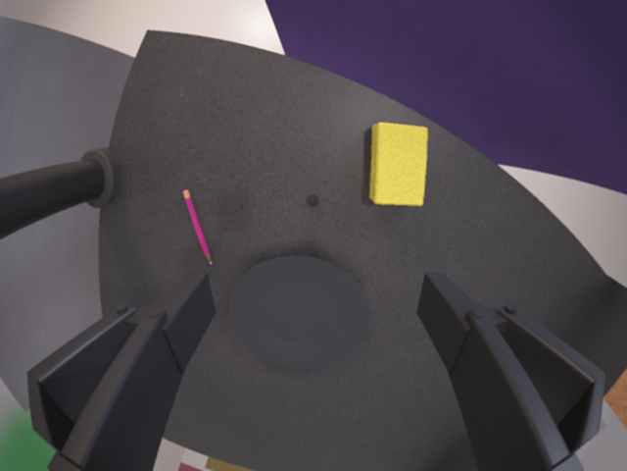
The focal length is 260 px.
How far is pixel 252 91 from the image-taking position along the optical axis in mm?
262

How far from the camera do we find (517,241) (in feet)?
1.035

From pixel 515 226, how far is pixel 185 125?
48.5cm

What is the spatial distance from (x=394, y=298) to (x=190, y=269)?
11.56 inches

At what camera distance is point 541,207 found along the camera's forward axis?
29.6 cm

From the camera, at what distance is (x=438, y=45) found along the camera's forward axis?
0.436 m

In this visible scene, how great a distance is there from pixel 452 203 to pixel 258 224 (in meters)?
0.251

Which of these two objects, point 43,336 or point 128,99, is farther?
point 43,336

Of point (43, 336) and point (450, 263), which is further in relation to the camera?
point (43, 336)

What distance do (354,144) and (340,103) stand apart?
0.051 meters

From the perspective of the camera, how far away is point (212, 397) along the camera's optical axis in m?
0.437

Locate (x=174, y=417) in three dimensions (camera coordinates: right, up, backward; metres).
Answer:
(-0.363, -0.475, -0.485)

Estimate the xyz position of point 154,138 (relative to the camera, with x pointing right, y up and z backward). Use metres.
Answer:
(-0.210, 0.127, -0.277)

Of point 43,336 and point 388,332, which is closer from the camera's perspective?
point 388,332

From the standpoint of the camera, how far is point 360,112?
0.268 meters

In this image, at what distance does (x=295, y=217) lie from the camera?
0.310 meters

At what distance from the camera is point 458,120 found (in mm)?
840
